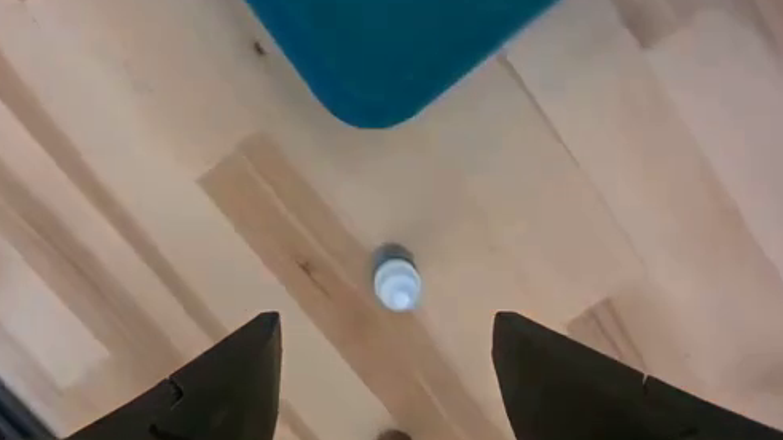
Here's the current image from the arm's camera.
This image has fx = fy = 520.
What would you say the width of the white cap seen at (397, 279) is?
approx. 1.7 cm
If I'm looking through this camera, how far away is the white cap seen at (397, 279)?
approx. 19.2 cm
